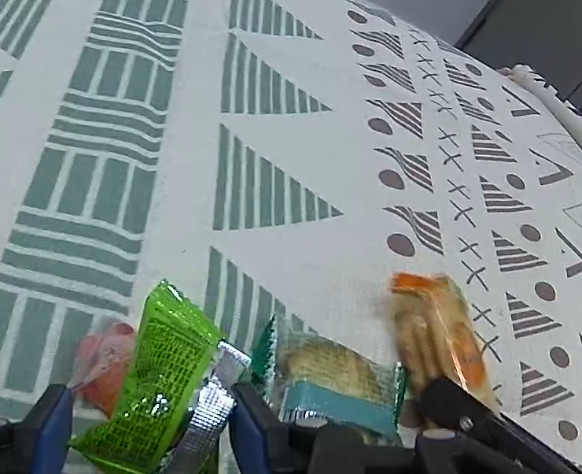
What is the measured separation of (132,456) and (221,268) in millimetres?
120

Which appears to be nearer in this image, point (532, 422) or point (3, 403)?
point (3, 403)

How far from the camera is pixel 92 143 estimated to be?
253 mm

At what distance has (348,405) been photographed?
0.215 m

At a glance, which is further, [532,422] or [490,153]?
[490,153]

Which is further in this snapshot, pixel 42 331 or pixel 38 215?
pixel 38 215

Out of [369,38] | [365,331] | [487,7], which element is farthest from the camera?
[487,7]

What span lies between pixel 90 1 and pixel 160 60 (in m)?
0.063

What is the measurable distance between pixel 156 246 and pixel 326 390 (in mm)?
90

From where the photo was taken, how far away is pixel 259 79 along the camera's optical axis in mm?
337

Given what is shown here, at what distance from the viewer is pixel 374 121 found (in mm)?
365

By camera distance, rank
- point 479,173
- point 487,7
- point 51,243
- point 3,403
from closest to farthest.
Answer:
point 3,403 → point 51,243 → point 479,173 → point 487,7

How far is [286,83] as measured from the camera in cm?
34.8

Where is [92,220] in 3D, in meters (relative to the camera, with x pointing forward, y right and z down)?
(0.229, -0.080, -0.007)

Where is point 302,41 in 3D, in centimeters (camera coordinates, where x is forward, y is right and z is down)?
(38.5, 1.2, -13.2)

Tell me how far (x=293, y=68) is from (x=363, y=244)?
0.430 feet

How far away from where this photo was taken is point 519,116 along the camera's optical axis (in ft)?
1.552

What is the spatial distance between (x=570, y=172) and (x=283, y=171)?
281 millimetres

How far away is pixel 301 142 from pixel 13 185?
15.8 centimetres

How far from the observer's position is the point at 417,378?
251 mm

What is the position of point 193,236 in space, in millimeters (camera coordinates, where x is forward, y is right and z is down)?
(248, -41, 0)

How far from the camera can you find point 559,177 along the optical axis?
0.436 metres

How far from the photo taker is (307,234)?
0.921ft
